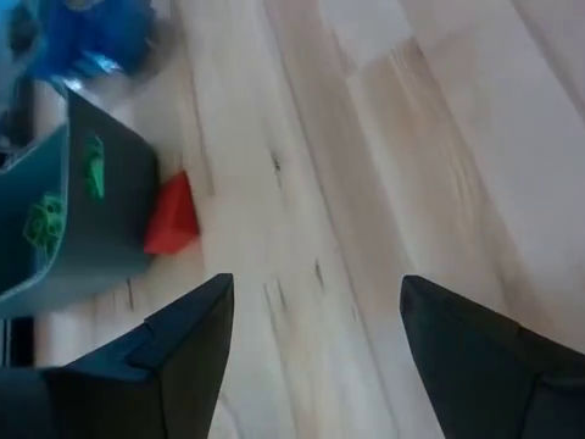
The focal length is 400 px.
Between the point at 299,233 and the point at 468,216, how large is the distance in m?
0.092

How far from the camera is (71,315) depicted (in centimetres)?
33.9

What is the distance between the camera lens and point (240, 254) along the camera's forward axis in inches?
9.93

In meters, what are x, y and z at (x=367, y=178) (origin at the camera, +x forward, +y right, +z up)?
(0.214, 0.040, 0.022)

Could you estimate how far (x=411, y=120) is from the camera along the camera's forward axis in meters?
0.208

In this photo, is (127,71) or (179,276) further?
(127,71)

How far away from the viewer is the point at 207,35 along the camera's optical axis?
12.54 inches

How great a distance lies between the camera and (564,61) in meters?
0.175

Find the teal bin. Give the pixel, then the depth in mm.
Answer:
(12, 232), 382 mm

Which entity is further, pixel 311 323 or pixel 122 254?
pixel 122 254

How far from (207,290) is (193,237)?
0.191 m

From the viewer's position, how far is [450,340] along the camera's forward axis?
0.263ft

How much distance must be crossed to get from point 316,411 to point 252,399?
41 millimetres

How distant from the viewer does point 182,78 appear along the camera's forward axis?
1.066ft

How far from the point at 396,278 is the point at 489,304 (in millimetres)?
42

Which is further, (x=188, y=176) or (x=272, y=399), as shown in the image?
(x=188, y=176)

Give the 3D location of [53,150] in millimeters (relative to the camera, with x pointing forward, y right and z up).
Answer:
(331, -205, 59)

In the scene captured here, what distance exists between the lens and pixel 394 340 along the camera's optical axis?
18.9cm
